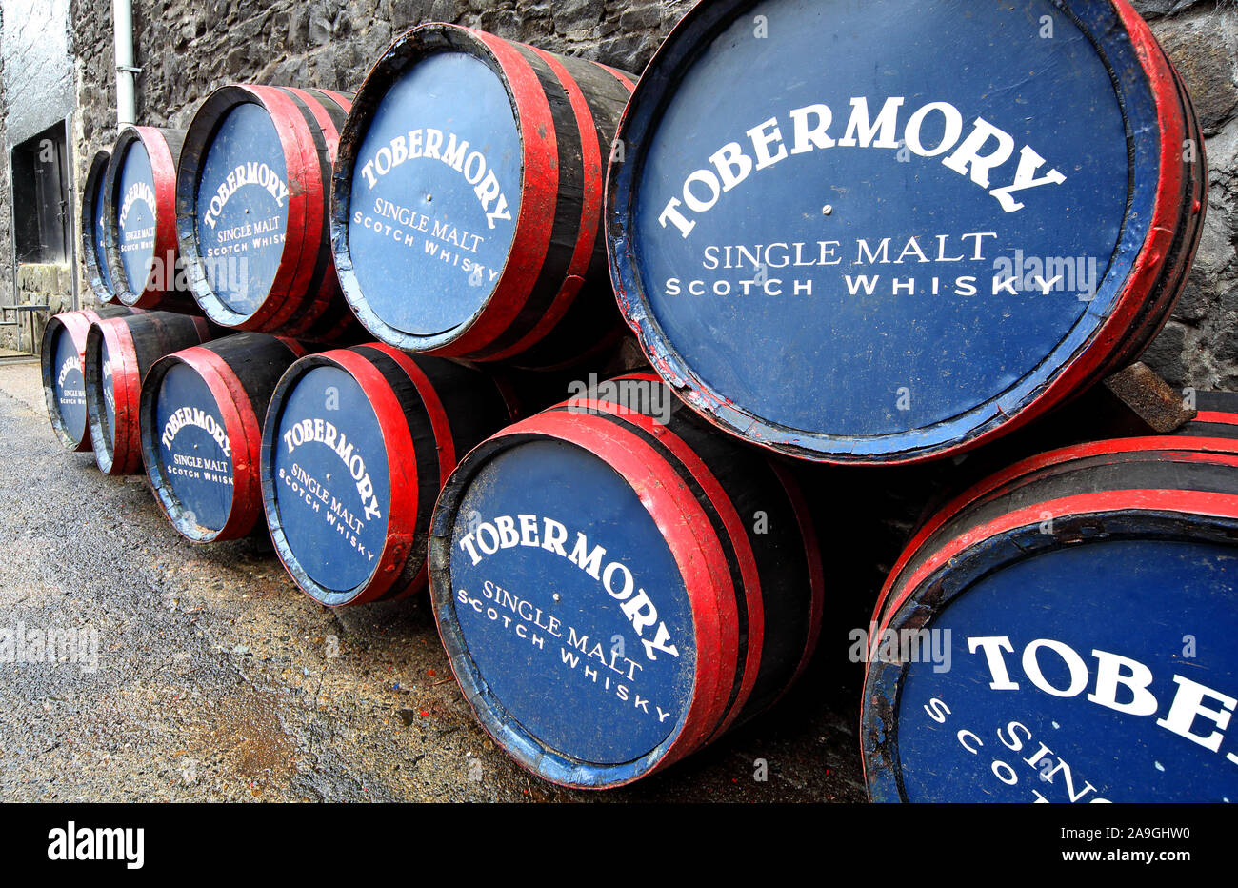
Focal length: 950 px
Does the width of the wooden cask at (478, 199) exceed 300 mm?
yes

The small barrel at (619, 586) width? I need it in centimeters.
60.0 cm

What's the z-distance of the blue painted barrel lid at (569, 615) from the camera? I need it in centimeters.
150.7 cm

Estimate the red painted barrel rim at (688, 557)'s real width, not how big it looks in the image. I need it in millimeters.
530 mm

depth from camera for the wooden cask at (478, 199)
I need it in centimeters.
159.4 cm

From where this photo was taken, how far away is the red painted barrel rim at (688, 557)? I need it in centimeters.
132.9 cm

